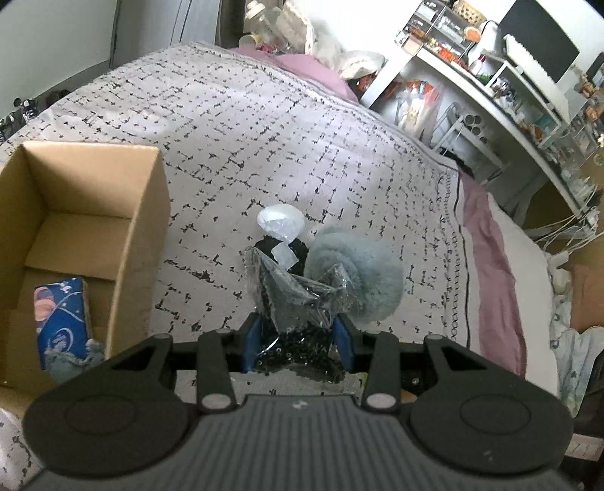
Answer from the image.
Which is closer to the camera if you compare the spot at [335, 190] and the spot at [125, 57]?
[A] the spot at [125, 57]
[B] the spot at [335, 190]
B
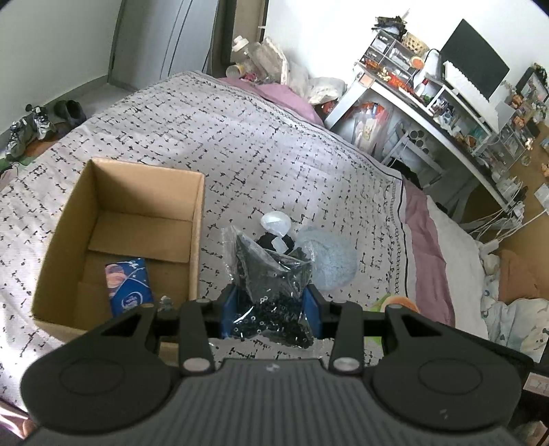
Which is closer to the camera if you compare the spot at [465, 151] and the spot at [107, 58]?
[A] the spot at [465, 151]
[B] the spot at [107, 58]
A
